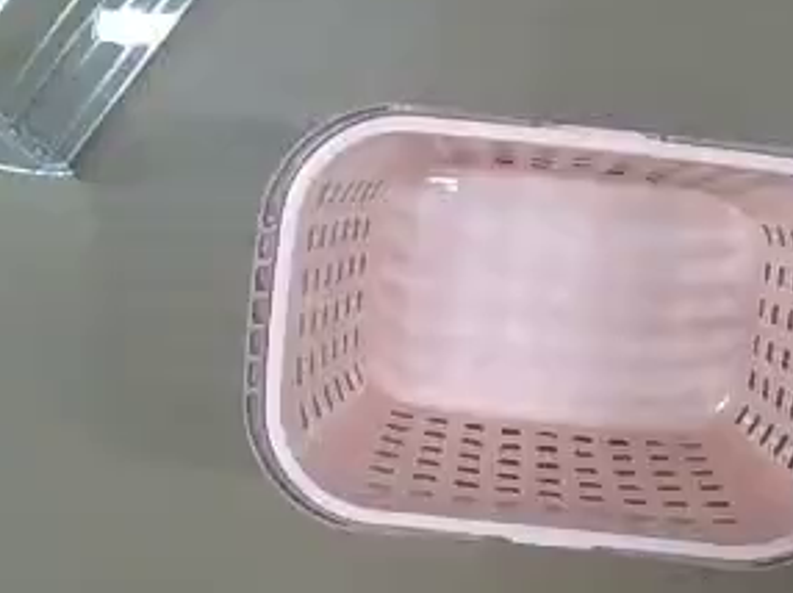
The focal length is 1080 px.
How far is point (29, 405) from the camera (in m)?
0.67
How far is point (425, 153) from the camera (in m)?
0.57
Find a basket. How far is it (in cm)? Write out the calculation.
Location: (580, 142)
Edges: (552, 546), (596, 127)
Span in pixels = √((596 - 552)² + (546 - 127)²) = 421 px
Actual span ≈ 19.9 cm
Depth = focal length × actual span / span in pixels = 1080 × 19.9 / 421 = 51.0 cm
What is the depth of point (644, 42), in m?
0.65
